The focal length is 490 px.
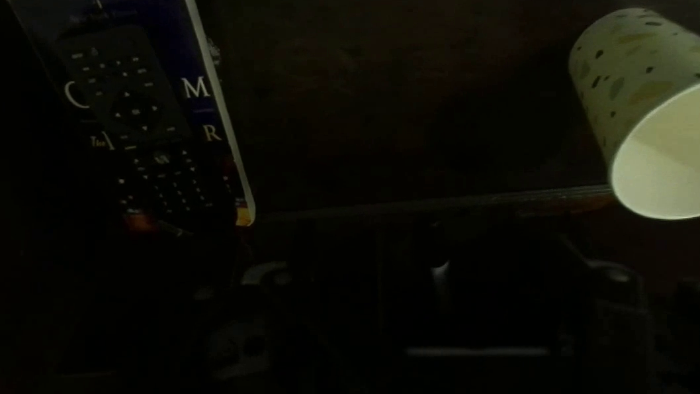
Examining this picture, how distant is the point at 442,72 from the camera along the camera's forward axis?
0.331 metres

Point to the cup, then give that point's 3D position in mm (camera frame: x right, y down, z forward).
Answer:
[622,71], at (142, -66, 259)

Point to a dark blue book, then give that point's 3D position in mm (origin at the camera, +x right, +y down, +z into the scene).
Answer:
(172,22), at (-104, -102, 277)

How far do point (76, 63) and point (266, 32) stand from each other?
4.51 inches

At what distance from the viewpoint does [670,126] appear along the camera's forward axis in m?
0.287

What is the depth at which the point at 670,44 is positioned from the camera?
0.829ft

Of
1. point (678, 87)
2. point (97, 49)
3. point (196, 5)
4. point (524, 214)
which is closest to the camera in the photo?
point (678, 87)

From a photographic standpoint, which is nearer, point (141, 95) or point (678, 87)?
point (678, 87)

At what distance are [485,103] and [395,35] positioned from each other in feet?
0.274

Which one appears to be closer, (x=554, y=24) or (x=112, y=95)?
(x=112, y=95)

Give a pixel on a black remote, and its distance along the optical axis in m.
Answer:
(126, 85), 0.277 m

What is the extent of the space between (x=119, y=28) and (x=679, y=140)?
12.52 inches

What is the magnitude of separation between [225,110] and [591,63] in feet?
0.764

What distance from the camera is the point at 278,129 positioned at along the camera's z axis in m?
0.362

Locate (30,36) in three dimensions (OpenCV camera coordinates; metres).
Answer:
(-0.191, -0.096, 0.281)

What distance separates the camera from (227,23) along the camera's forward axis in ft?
1.010

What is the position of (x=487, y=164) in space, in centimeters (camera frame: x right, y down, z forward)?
(10.7, -2.5, 38.2)

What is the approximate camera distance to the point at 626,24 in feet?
0.936

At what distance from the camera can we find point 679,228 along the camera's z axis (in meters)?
0.394

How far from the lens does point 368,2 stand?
299mm
